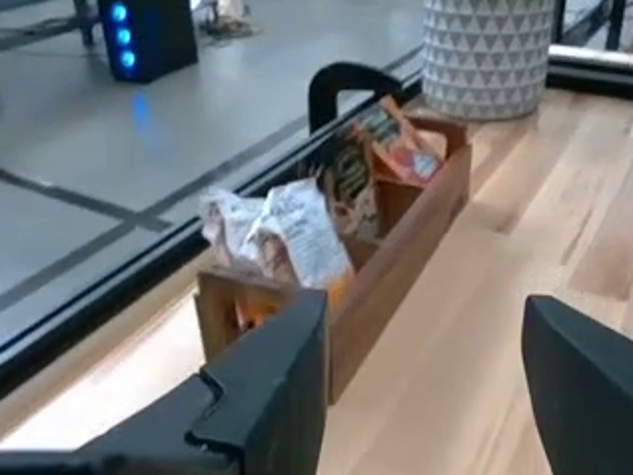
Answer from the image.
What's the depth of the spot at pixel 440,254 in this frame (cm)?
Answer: 44.6 cm
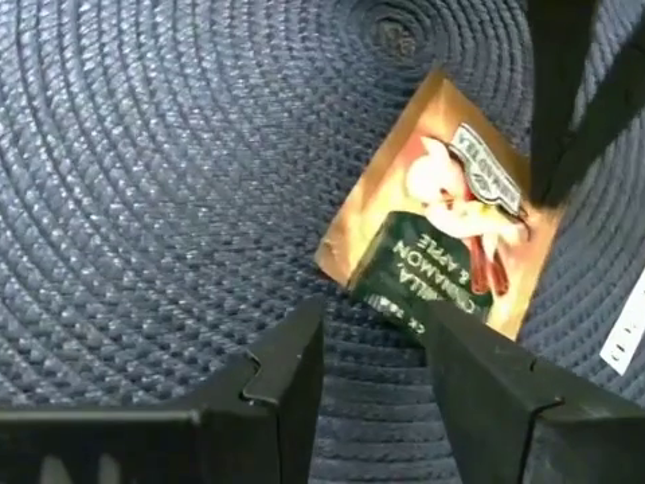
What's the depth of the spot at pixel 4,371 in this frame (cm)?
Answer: 10.0 cm
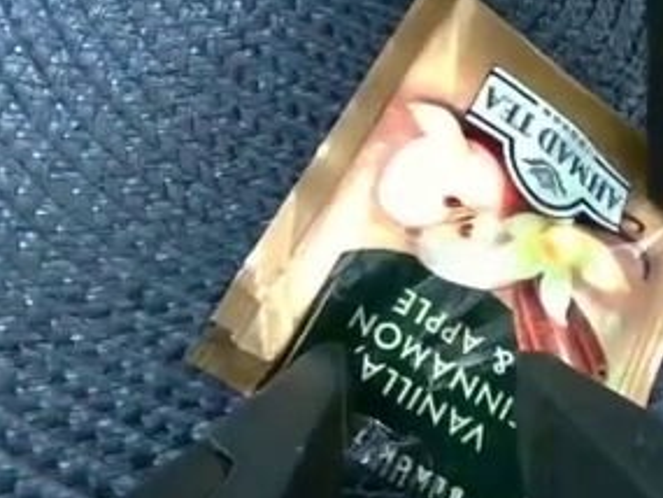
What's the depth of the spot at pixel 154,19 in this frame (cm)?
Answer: 13.0 cm
